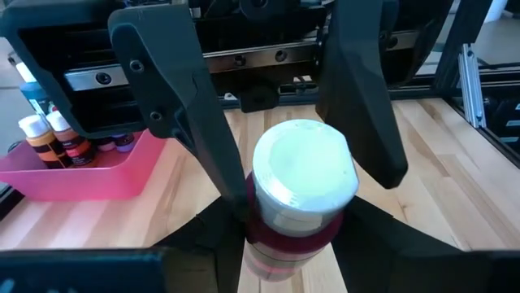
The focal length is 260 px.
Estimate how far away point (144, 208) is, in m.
0.359
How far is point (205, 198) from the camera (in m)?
0.366
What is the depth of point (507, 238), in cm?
29.0
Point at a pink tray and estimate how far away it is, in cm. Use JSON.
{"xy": [114, 181], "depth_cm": 34.5}
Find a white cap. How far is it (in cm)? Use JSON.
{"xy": [33, 125], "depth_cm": 36.8}
